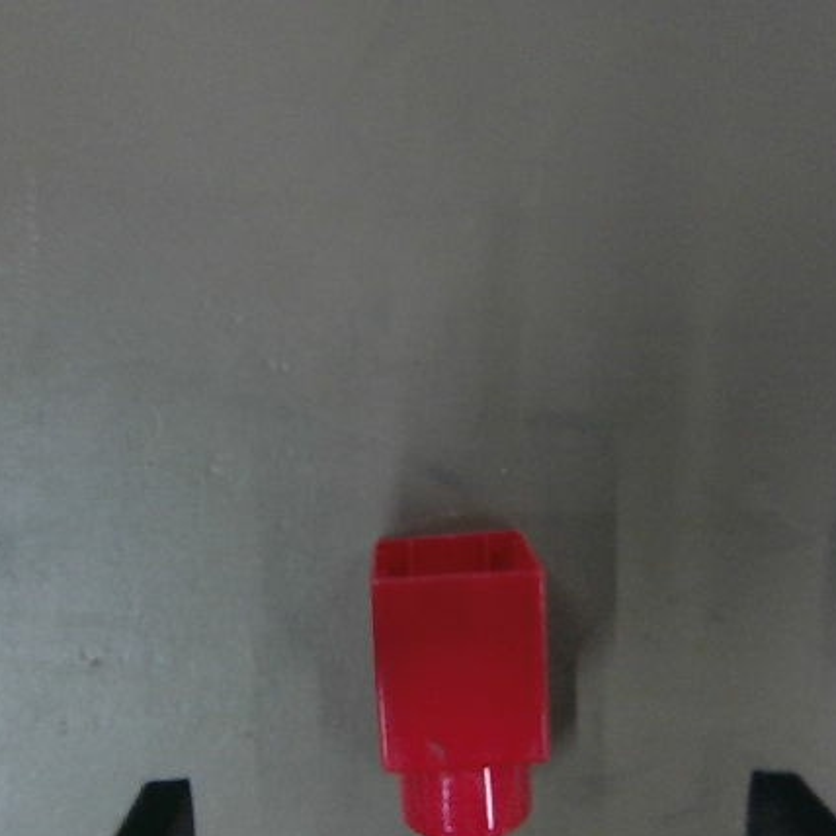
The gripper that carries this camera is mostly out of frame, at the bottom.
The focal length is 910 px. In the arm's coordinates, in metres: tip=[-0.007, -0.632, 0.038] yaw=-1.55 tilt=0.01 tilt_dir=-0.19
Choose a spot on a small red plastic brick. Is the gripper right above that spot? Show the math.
Small red plastic brick: at (458, 596)
Going straight down, the gripper lands at: (462, 778)
Offset right in the image ≈ 0.000 m
Offset up in the image ≈ 0.035 m
Image right, in the arm's axes = (cos(yaw), sin(yaw)) = (cos(-1.55), sin(-1.55)) = (0.021, -1.000)
Image up, in the arm's axes = (-sin(yaw), cos(yaw)) = (1.000, 0.021)
Move = offset right * image right + offset up * image up = 0.000 * (0.021, -1.000) + 0.035 * (1.000, 0.021) = (0.035, 0.001) m
New position = tip + move = (-0.007, -0.632) + (0.035, 0.001) = (0.028, -0.631) m
Distance to move = sqrt(0.035^2 + 0.001^2) = 0.035 m
Lined up (within 0.02 m)? 0.035 >= 0.02, so no
